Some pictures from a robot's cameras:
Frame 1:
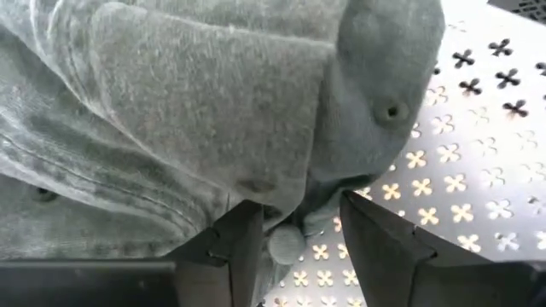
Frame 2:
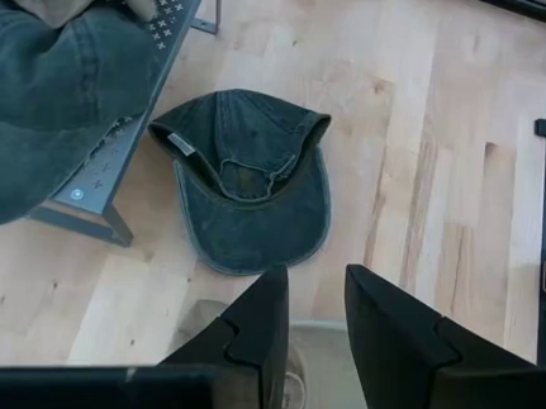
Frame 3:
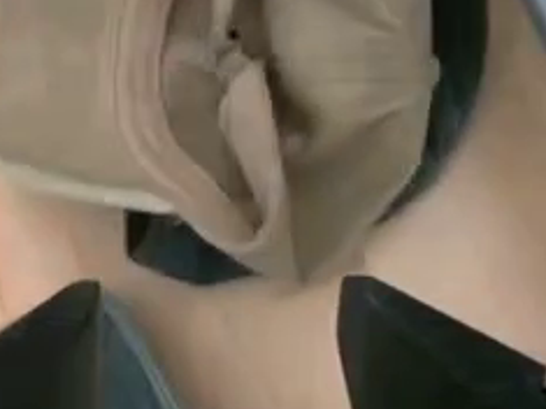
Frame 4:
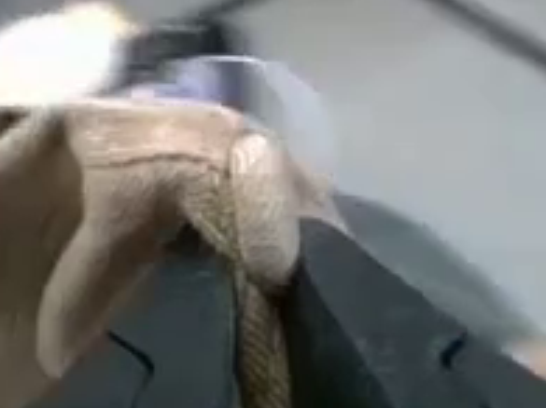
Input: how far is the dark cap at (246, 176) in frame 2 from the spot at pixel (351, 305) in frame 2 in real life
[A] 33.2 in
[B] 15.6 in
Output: [B] 15.6 in
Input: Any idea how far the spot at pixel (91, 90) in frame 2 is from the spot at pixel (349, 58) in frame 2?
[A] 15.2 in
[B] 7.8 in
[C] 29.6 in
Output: [A] 15.2 in
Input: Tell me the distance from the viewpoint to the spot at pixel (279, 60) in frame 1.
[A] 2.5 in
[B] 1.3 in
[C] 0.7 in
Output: [A] 2.5 in
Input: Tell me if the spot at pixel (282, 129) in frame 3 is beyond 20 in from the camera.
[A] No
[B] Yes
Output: [A] No
